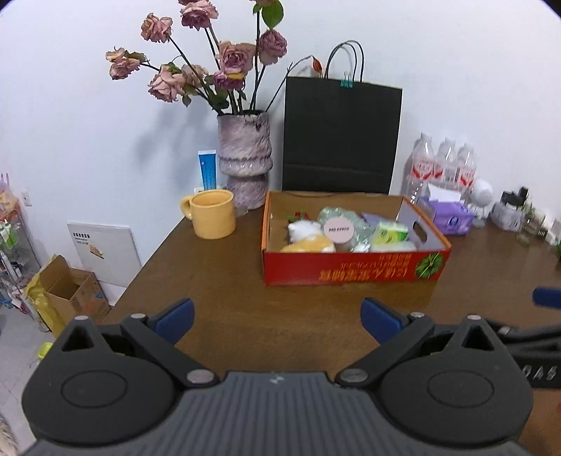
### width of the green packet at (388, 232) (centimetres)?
~3.8 centimetres

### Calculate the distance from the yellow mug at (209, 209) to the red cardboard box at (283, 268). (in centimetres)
~20.4 centimetres

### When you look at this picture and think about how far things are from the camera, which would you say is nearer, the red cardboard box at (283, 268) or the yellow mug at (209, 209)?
the red cardboard box

